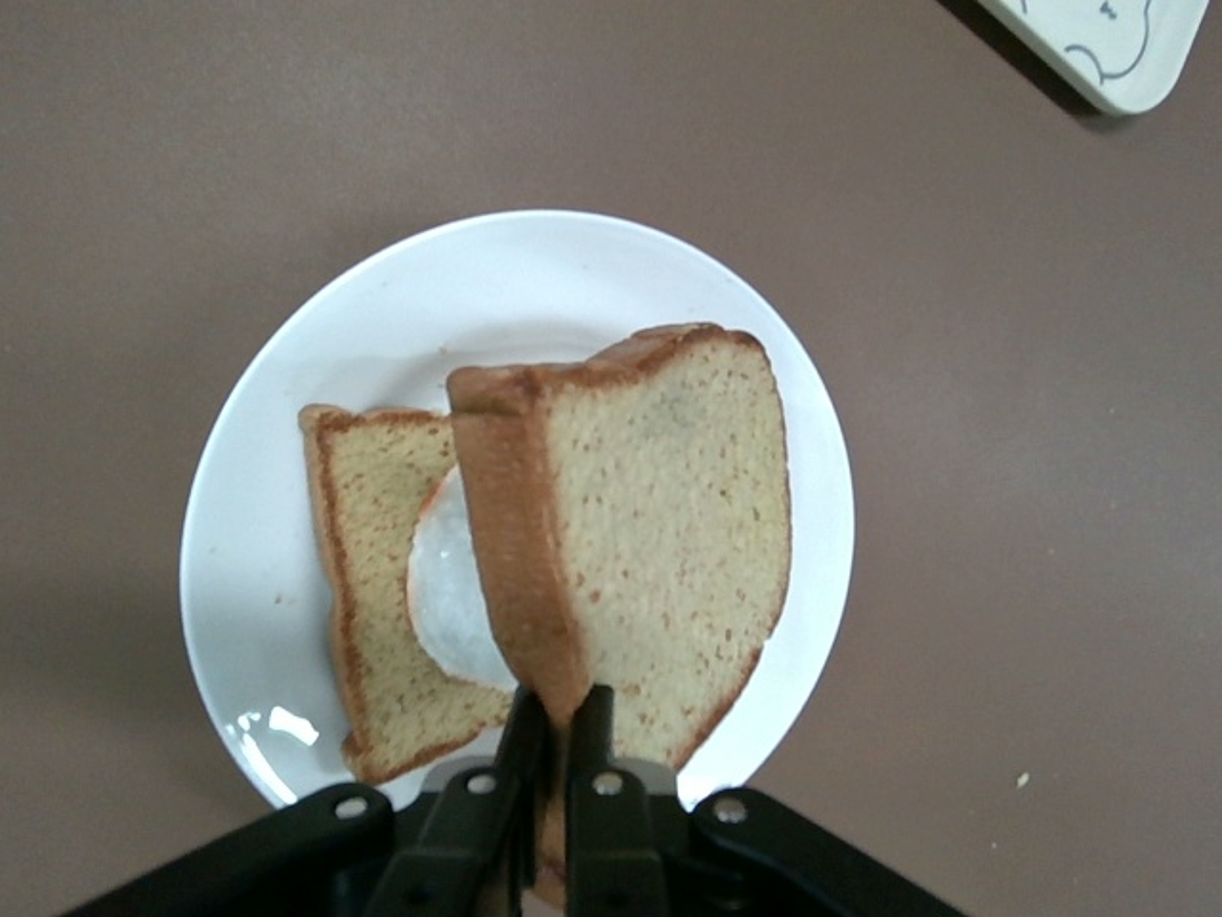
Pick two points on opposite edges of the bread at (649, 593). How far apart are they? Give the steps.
True size ≈ 10.1 cm
Edge pixels: (604, 351), (681, 765)
Size in the image = √((681 - 604)² + (765 - 351)²) = 421 px
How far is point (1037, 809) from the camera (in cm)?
39.0
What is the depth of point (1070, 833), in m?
0.40
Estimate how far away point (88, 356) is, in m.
0.21
